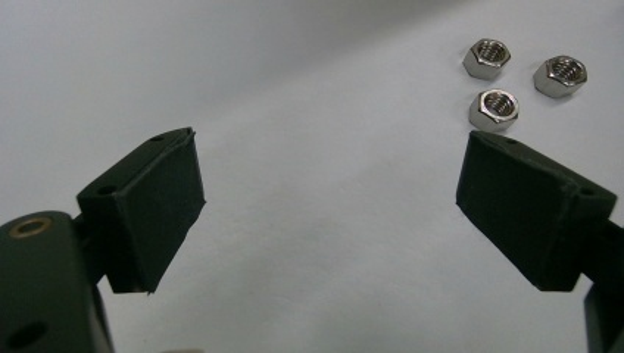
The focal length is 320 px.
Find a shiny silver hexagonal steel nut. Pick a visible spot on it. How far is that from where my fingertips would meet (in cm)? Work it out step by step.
Where the fingertips would meet: pixel (326, 162), depth ≈ 10.8 cm
Shiny silver hexagonal steel nut: pixel (495, 109), depth ≈ 17.6 cm
Ahead = object depth - fingertip depth = 17.6 - 10.8 = 6.8 cm
Right of the fingertips ≈ 9.7 cm
Down from the fingertips ≈ -3.3 cm
Distance = √(ahead² + right² + down²) = √(6.8² + 9.7² + (-3.3)²) = 12.3 cm
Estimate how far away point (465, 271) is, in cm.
14.8
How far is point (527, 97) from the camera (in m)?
0.187
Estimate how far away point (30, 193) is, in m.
0.167
